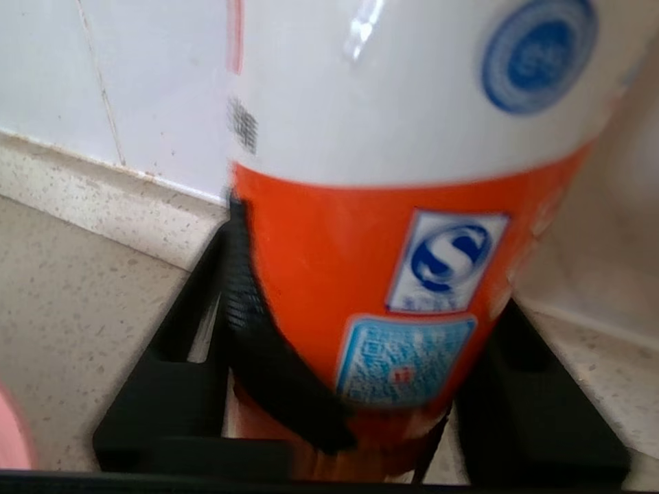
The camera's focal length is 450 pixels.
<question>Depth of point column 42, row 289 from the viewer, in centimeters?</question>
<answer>25.6 centimeters</answer>
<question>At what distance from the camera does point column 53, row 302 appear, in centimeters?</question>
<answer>24.9 centimeters</answer>
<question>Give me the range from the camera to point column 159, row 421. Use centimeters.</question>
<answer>6.7 centimeters</answer>
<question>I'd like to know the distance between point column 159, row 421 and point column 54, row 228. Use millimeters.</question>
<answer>286 millimeters</answer>
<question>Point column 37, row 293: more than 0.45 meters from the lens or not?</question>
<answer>No</answer>
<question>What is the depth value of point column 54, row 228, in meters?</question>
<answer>0.296 meters</answer>
